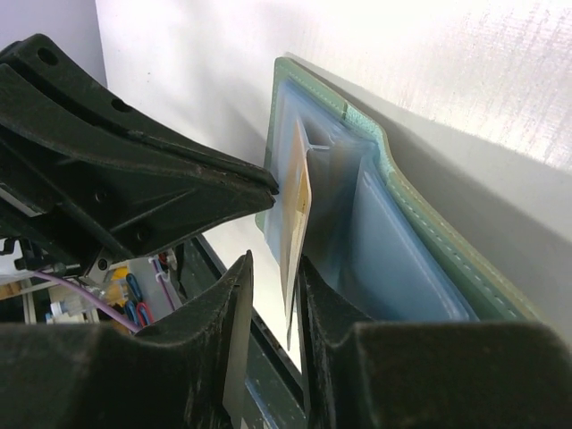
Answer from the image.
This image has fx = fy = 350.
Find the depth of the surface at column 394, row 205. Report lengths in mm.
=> 108 millimetres.
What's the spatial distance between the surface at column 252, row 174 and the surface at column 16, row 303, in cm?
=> 290.9 centimetres.
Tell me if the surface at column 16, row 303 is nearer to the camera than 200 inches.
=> Yes.
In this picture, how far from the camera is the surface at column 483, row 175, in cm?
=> 10.2 centimetres.
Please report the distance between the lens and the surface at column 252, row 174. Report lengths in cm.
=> 17.0 centimetres.
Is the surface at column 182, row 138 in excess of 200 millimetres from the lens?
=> No.
